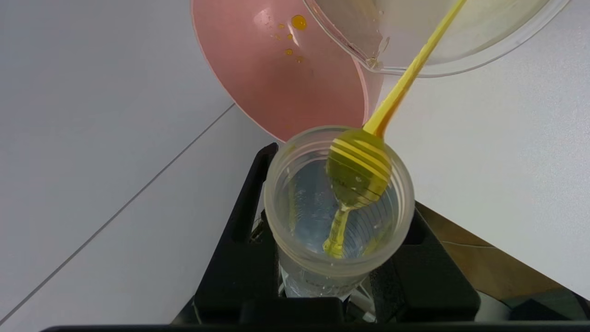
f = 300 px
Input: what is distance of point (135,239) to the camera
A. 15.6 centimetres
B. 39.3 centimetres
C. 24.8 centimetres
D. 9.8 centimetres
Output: B
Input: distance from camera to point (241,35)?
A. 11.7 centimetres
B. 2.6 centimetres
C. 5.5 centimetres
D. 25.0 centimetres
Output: D
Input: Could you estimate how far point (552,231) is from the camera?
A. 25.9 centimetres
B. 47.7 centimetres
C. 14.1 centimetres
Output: A
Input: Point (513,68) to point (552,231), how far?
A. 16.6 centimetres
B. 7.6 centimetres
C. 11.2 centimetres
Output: A
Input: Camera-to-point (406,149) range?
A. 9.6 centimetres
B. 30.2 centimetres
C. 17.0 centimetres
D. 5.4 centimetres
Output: B
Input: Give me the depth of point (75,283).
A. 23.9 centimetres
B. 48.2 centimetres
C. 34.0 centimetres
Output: C
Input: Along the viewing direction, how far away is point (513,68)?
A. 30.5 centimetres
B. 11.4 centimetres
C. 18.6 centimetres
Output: C
